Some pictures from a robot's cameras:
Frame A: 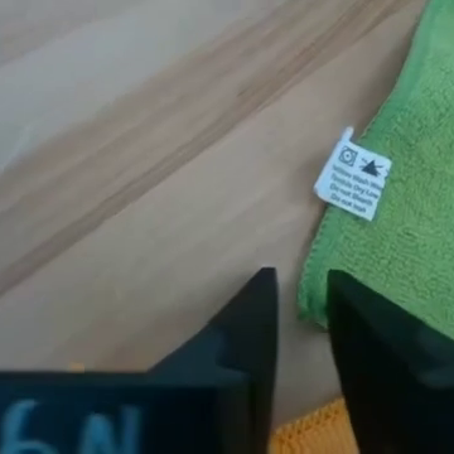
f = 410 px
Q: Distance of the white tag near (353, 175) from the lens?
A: 125 mm
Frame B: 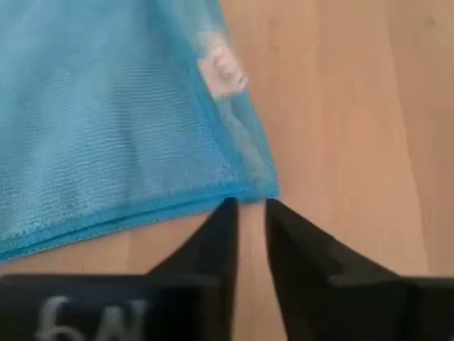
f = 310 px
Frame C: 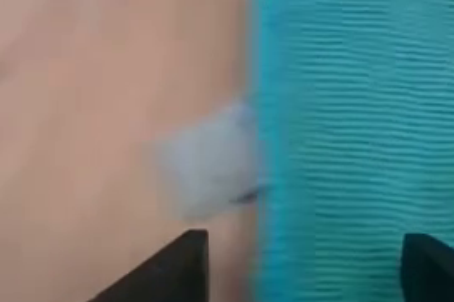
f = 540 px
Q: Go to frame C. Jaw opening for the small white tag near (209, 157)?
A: 23 mm
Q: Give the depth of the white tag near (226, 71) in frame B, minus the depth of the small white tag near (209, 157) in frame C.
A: 49 mm
